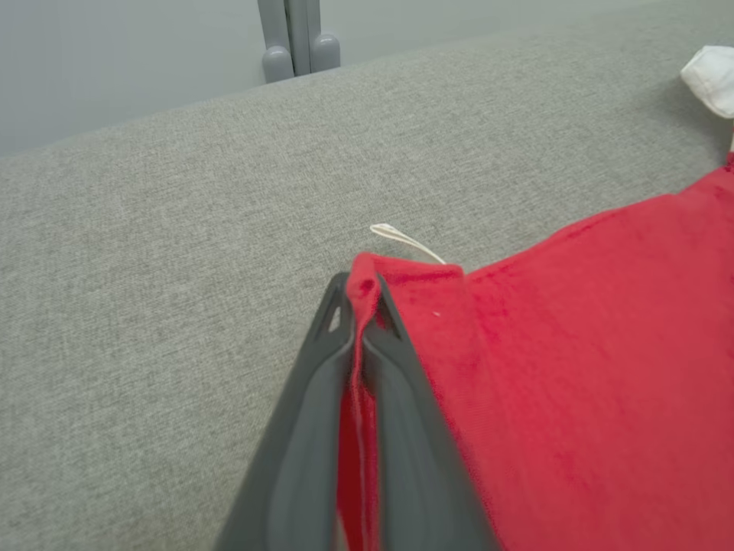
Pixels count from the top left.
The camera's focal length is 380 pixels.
> What is the depth value of the red garment @ (621, 345)? Give it in centimetres.
~13.6 cm
> Need depth of the surface at (518, 60) from the camera. Give it in centimetres.
~23.5 cm
> Camera distance of the surface at (487, 333)? Give it in centimetres.
~13.6 cm
> Are the camera and the surface at (552, 57) separated by more than 17 cm?
yes
> In terms of distance to the camera, which is greater: the surface at (292, 119) or the surface at (613, 380)?
the surface at (292, 119)
> Say the depth of the surface at (106, 348). Give it in centimetres.
~12.9 cm
> Given 20 cm, is the surface at (686, 443) nearer the camera than that?
yes
